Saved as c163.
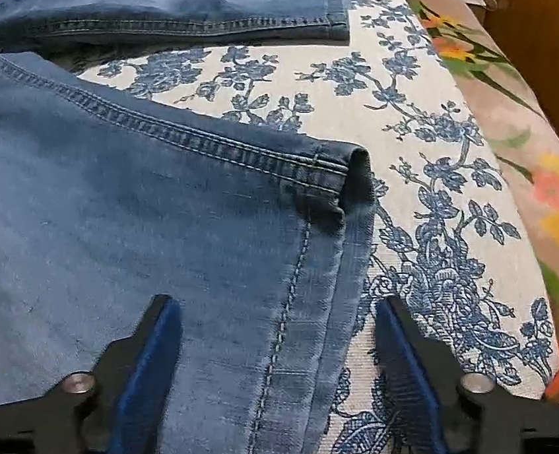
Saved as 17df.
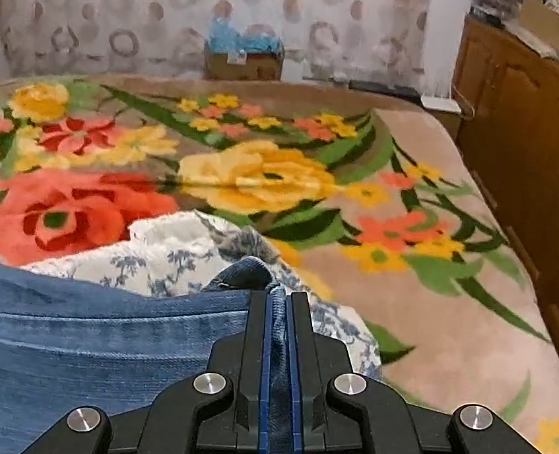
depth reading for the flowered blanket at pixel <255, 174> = 68.8 centimetres
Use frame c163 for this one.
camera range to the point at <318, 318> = 12.0 centimetres
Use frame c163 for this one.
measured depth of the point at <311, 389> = 10.6 centimetres
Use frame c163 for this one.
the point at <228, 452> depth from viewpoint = 9.3 centimetres
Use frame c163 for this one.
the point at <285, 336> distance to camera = 11.6 centimetres
